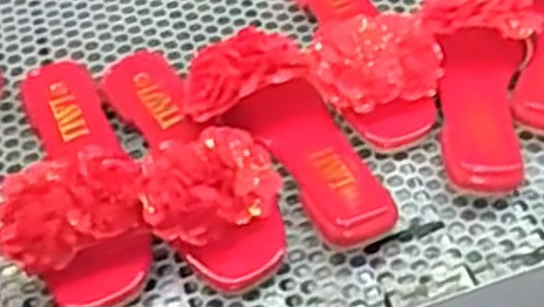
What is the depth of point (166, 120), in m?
0.698
